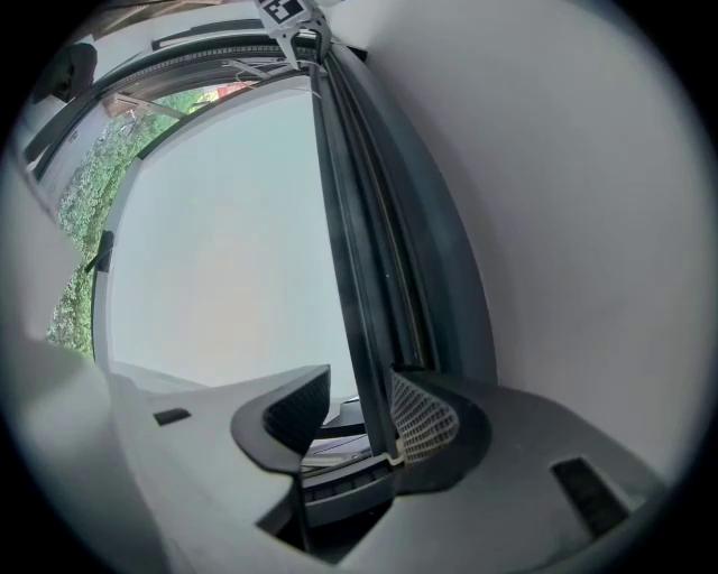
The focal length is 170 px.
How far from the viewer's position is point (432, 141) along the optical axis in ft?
0.683

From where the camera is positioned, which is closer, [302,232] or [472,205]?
[472,205]

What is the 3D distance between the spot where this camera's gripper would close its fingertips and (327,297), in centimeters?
14.1

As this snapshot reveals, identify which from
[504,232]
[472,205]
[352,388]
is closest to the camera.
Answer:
[504,232]

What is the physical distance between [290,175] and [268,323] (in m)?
0.258

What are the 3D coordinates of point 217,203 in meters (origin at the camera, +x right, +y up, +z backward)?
(-0.275, 0.153, -0.250)

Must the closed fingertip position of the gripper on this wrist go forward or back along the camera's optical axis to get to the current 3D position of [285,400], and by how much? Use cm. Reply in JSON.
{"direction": "back", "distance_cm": 4.9}

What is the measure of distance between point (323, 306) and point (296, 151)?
0.303 m

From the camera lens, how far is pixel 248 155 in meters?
0.269

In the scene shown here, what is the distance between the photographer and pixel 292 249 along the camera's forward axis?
0.246m

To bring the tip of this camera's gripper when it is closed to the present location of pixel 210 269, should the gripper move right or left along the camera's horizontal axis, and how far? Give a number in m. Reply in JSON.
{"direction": "left", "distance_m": 0.253}

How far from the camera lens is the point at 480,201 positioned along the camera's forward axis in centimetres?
16.9

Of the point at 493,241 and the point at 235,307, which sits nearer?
the point at 493,241

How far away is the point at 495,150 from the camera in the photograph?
5.20 inches

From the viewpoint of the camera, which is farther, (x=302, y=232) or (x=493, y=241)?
(x=302, y=232)

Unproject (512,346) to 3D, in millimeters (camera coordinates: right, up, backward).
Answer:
(180, -76, -153)

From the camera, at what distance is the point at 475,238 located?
7.36 inches

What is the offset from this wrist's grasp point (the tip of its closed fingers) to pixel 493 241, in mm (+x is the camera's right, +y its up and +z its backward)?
(163, 102, -59)

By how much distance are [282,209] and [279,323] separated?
18.4 centimetres

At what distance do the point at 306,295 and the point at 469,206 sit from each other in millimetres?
253

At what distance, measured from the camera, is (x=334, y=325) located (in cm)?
23.3

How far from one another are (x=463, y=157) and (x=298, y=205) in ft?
0.835

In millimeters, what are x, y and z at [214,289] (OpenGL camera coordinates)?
(-245, -12, -235)

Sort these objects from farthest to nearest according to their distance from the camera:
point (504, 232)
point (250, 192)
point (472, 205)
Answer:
point (250, 192)
point (472, 205)
point (504, 232)

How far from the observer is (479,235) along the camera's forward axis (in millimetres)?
181

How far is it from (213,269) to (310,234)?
18.3 centimetres

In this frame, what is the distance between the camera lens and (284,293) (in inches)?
9.36
